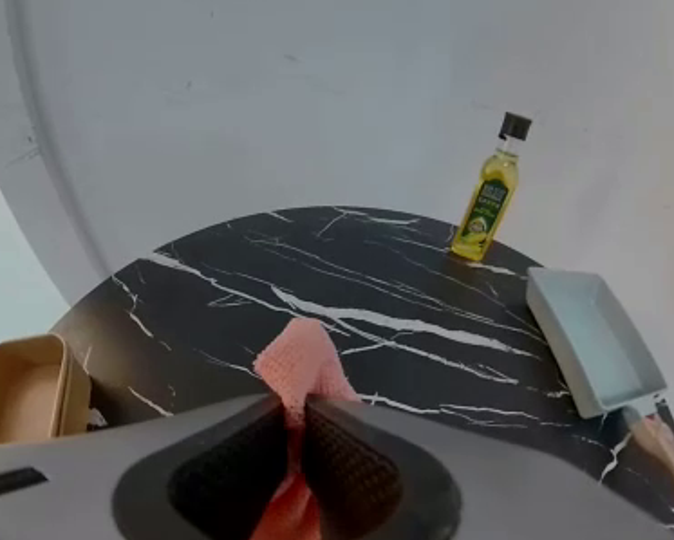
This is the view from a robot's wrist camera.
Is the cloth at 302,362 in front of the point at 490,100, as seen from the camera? yes
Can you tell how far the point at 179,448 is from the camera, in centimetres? 5.7 cm
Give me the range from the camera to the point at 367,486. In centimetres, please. 6.8 cm
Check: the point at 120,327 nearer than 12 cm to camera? no
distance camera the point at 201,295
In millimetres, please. 298 mm
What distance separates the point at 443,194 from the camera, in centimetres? 80.9 cm
